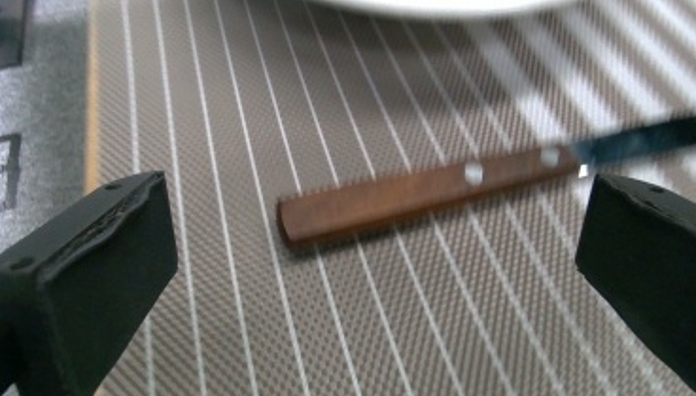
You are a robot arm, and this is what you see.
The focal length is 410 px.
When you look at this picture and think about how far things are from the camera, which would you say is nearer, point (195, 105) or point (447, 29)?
point (195, 105)
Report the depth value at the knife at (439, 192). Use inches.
5.1 in
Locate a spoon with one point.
not in the image
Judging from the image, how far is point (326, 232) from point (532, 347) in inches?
2.6 in
